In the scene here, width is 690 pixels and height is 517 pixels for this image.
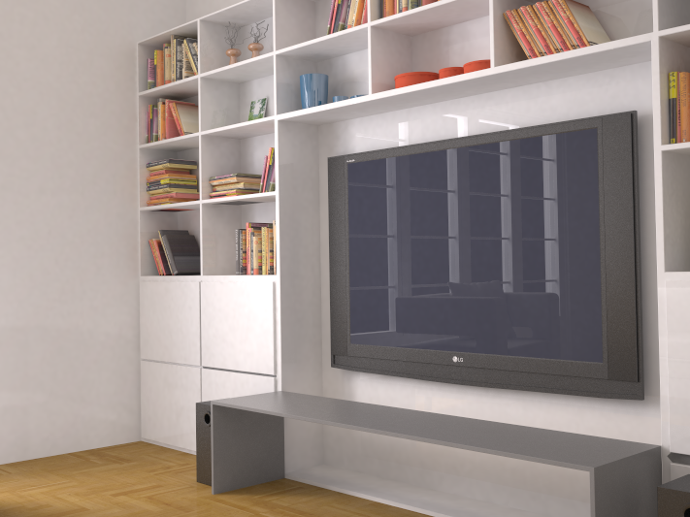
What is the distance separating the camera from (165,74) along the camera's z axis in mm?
5150

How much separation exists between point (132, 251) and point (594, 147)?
119 inches

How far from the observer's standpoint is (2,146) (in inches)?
186

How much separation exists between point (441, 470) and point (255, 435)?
0.91 metres

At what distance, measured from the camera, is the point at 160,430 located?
16.8ft

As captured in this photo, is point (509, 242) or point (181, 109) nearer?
point (509, 242)

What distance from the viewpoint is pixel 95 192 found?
5.11 meters

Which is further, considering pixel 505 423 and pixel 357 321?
pixel 357 321

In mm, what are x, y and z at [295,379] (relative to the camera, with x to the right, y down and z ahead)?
(-254, 620, 4402)

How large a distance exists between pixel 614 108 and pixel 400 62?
3.57 feet

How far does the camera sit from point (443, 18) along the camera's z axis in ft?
12.5

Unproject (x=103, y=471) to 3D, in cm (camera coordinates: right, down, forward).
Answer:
(-127, 112, 449)

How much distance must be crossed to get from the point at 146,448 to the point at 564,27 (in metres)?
3.36

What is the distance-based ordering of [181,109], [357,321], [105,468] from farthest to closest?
[181,109] > [105,468] > [357,321]

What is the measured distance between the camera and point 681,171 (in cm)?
302

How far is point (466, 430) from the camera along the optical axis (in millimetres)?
3240

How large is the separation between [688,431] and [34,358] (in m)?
3.49

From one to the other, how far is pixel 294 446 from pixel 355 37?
2.06m

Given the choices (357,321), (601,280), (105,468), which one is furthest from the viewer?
(105,468)

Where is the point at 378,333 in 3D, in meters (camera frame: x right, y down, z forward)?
(0.16, 0.36, 4.13)

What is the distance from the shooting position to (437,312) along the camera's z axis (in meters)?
3.88

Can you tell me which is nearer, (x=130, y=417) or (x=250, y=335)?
(x=250, y=335)

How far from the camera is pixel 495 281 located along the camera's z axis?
3.65 metres
